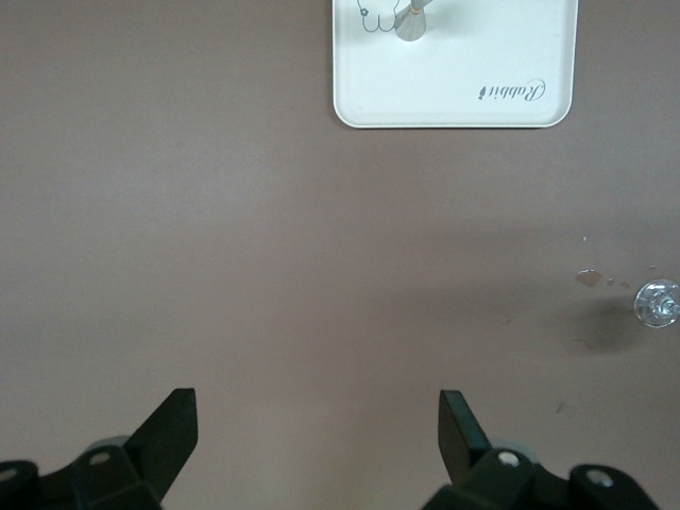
In this image, is the spot at pixel column 394, row 16 over 0.8m away from the camera? no
From the camera's point of view, is the spot at pixel column 116, row 173 more than 0.75m away? no
What depth does the camera see the spot at pixel column 444, row 50 at? 0.527m
What's the range from the camera to the spot at pixel column 142, row 94? 0.537m
What distance separates the spot at pixel column 457, row 330 from the camera? 0.581m
For this image, determine the depth of the spot at pixel column 591, row 244. 0.564m
Measure how far the spot at pixel column 457, row 330 and the spot at pixel column 211, row 216 are from each other. 0.376m
